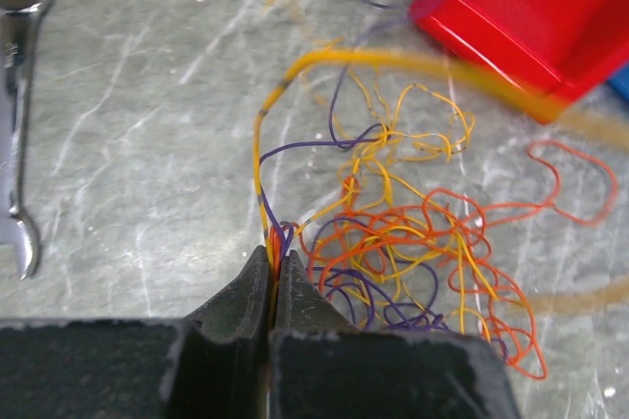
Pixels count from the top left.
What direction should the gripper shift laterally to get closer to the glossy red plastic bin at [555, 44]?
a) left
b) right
b) right
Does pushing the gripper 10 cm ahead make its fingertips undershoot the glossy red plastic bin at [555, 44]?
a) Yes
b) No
a) Yes
